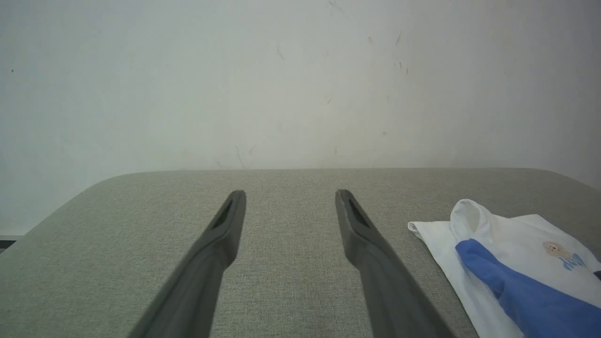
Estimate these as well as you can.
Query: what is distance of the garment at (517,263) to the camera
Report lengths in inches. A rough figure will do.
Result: 8
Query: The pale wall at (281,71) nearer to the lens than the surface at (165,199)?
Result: no
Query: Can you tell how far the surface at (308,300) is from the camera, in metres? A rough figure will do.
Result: 0.22
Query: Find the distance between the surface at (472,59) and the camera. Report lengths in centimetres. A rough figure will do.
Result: 53
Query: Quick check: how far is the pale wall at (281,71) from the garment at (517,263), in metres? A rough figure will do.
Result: 0.51
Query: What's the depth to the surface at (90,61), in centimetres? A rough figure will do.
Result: 50
